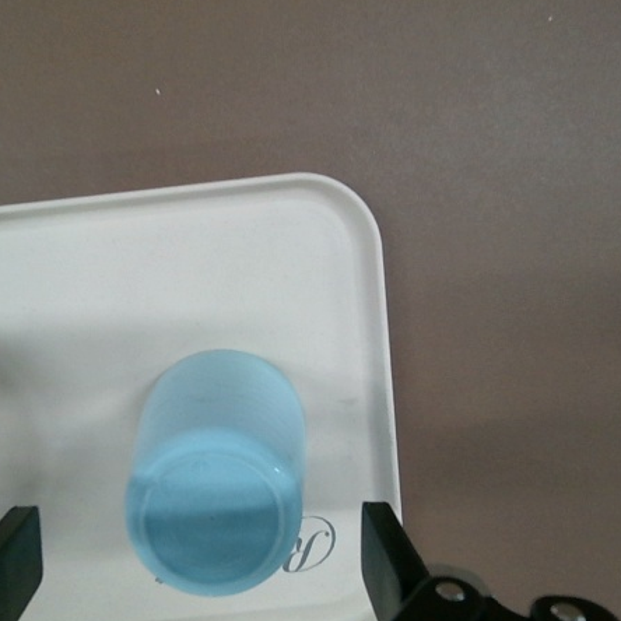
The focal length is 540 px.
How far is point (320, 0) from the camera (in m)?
0.229
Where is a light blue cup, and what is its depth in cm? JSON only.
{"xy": [213, 502], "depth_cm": 15.9}
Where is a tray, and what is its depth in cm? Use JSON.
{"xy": [39, 316], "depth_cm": 24.3}
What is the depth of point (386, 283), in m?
0.243
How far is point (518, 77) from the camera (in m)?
0.233
